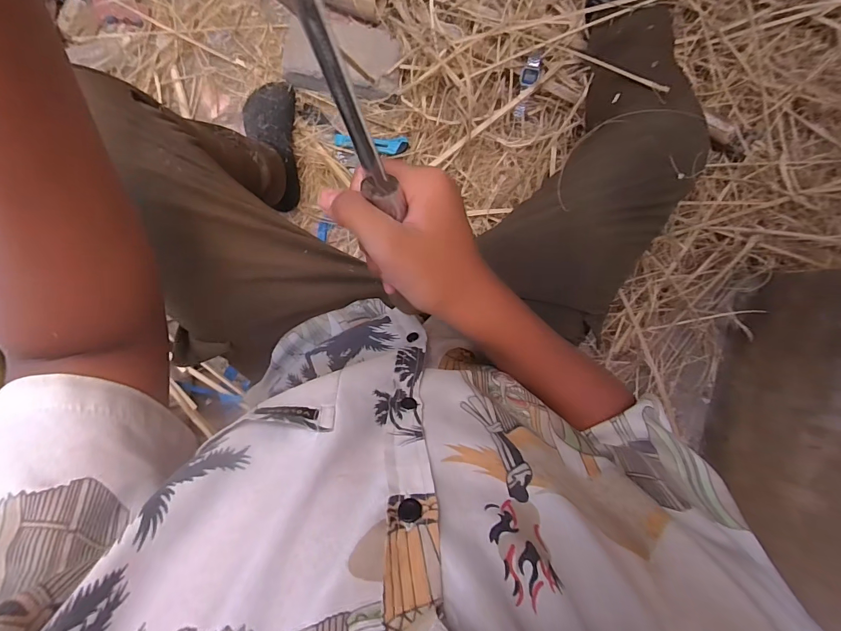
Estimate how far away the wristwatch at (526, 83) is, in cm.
71.2
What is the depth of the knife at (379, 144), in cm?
73.5
